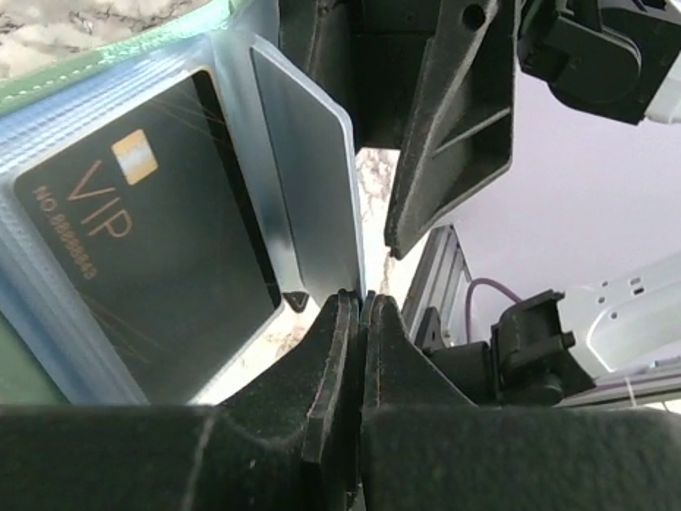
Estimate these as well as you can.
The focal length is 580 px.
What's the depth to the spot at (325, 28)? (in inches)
8.0 inches.
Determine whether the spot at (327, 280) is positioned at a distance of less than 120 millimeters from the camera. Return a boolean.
False
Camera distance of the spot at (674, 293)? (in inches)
15.9 inches.
